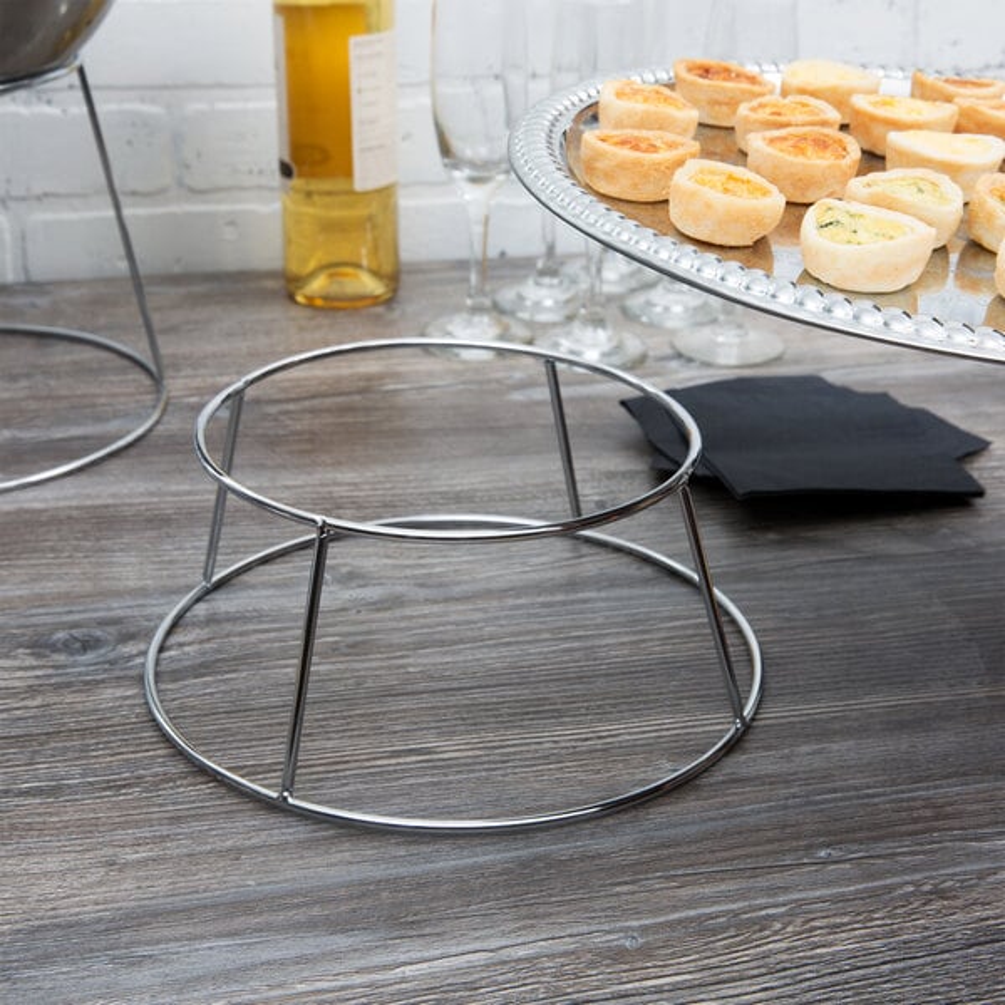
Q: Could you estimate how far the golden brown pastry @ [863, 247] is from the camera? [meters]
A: The golden brown pastry @ [863, 247] sits about 0.856 m away.
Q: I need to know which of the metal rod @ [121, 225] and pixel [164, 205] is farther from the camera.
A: pixel [164, 205]
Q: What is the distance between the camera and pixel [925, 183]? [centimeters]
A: 92.8 cm from the camera.
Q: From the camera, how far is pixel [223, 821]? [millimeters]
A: Roughly 874 mm from the viewpoint.
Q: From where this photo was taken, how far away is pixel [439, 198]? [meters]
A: The depth is 1.460 m.
